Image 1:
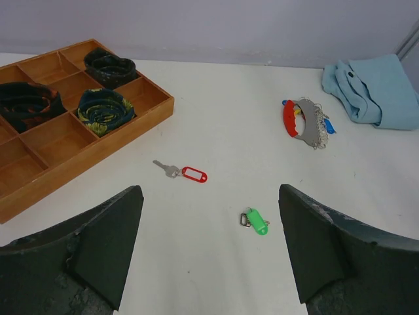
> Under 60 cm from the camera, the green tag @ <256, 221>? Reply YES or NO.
YES
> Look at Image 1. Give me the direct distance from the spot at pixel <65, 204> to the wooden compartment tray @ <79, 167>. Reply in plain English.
Approximately 6.0 cm.
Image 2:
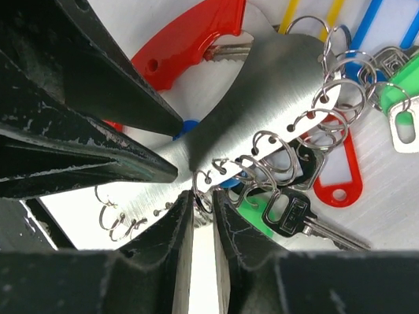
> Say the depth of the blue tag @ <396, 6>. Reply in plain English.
Looks like 12.7 cm.
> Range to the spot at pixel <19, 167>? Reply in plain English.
The depth is 11.7 cm.
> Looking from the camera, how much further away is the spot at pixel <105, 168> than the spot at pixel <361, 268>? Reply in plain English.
That's about 10.4 cm.
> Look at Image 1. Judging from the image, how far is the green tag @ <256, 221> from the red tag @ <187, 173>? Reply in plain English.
Just about 14.7 cm.
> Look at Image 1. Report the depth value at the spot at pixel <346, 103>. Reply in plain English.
Estimated at 68.2 cm.
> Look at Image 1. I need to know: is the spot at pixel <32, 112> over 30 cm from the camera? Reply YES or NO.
YES
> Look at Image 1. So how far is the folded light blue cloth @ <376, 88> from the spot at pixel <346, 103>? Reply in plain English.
approx 10.1 cm
